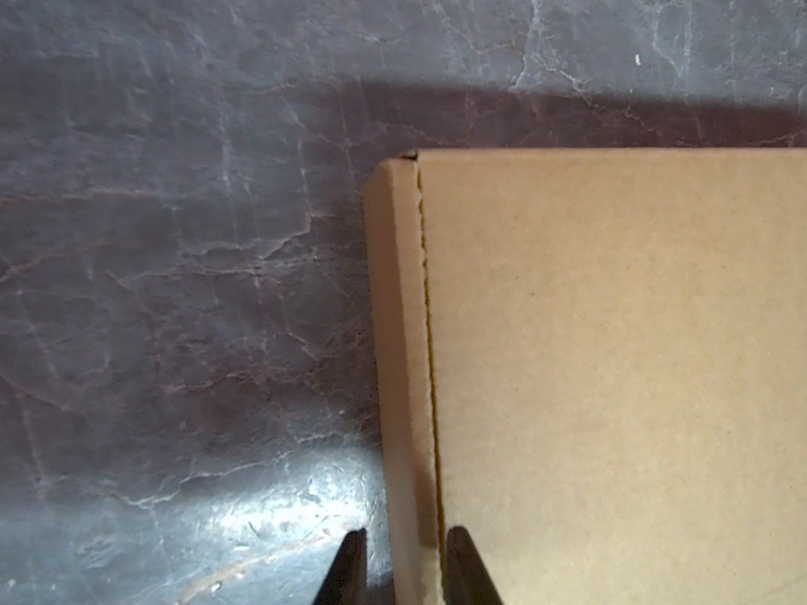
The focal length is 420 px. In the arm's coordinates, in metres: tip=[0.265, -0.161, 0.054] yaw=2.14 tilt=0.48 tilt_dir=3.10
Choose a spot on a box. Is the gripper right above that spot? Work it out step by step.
Box: pixel (670, 397)
Where the gripper would land: (361, 466)
Error right in the picture ~ 0.084 m
Error up in the picture ~ 0.026 m
Picture right, in the arm's axes = (cos(yaw), sin(yaw)) = (cos(2.14), sin(2.14)) = (-0.539, 0.842)
Picture up, in the arm's axes = (-sin(yaw), cos(yaw)) = (-0.842, -0.539)
Move = error right * picture right + error up * picture up = 0.084 * (-0.539, 0.842) + 0.026 * (-0.842, -0.539) = (-0.067, 0.057) m
New position = tip + move = (0.265, -0.161) + (-0.067, 0.057) = (0.198, -0.104) m
Length of the move = sqrt((-0.067)**2 + 0.057**2) = 0.088 m
Lined up (within 0.02 m)? 0.088 >= 0.02, so no
